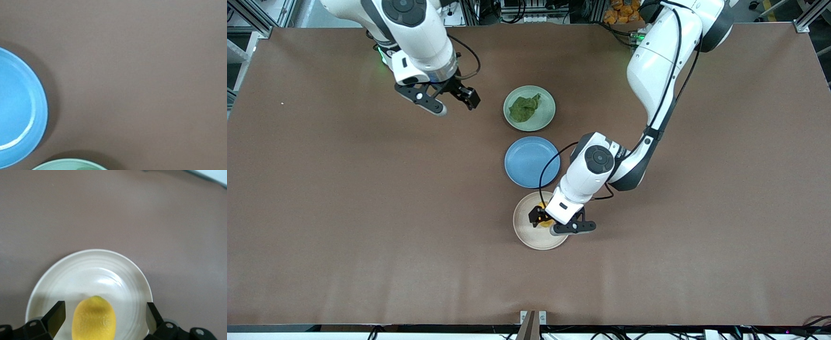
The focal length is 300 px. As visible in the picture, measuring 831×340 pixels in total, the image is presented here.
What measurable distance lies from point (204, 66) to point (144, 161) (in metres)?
0.19

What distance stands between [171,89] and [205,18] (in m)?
0.12

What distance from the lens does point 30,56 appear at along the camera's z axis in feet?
1.51

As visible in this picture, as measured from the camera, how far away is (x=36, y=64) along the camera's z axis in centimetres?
46.3

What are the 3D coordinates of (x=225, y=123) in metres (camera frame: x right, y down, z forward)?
(0.187, 0.064, 0.493)

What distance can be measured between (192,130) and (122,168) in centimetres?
13.4

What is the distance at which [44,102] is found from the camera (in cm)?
45.0

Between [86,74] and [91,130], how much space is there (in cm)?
9.3

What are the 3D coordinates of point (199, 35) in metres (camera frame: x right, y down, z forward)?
(0.132, -0.077, 0.457)

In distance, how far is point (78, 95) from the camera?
0.48 m

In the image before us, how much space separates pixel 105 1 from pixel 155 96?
0.17m

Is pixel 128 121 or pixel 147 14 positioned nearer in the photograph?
pixel 147 14

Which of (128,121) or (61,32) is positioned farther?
(128,121)

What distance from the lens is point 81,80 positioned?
1.543 feet

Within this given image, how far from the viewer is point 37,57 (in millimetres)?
461

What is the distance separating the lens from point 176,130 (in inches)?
19.44

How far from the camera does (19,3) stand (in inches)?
17.36

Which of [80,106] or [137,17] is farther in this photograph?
[80,106]

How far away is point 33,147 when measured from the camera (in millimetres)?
467

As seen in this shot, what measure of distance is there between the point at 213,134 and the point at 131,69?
17.8cm

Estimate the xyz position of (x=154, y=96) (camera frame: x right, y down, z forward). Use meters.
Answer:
(0.067, 0.019, 0.479)
